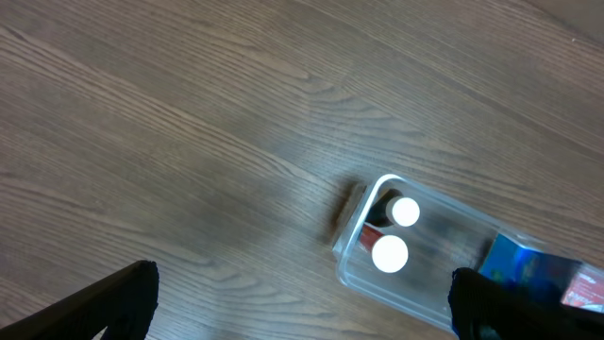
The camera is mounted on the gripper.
Q: Which direction and how far sideways to align the fingertips with the container @ [449, 237]? A rough figure will do.
A: right 0.21 m
Q: How close are the fingertips to the white cap @ [389, 250], distance-wise? A rough figure will do.
A: 0.21 m
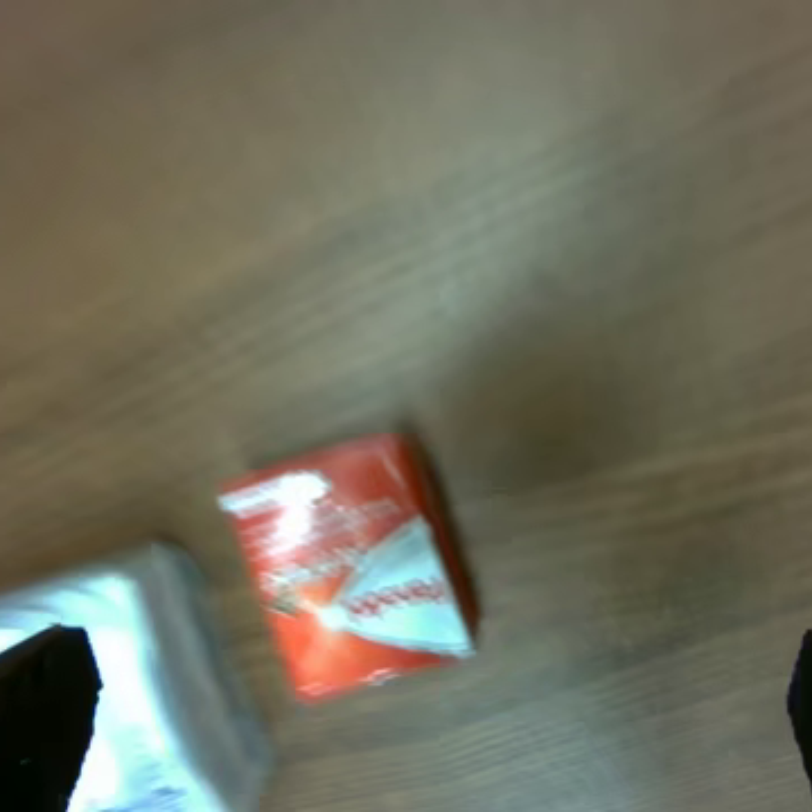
Q: Which direction and how far sideways to align the fingertips with the red packet @ [337, 522]? A rough figure will do.
A: left 0.04 m
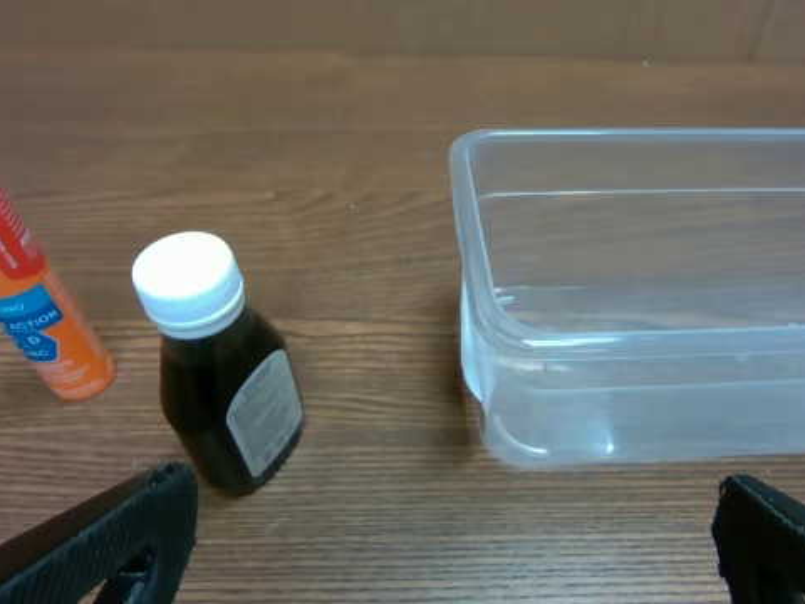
Q: Which direction and how far sideways to align the fingertips with the white cap @ [186, 274]? A rough figure will do.
A: left 0.08 m
